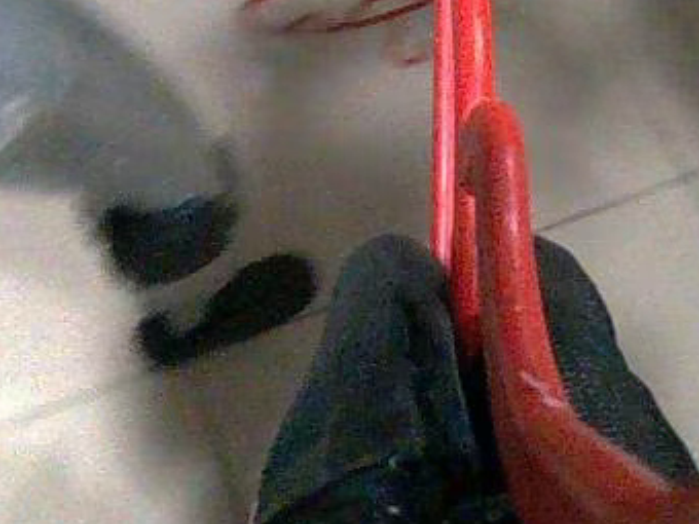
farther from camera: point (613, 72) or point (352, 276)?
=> point (613, 72)
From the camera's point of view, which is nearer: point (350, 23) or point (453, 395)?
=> point (453, 395)
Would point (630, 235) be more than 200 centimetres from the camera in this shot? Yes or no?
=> no
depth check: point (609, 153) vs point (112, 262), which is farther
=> point (609, 153)
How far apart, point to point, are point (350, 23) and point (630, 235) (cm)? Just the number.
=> 37.3
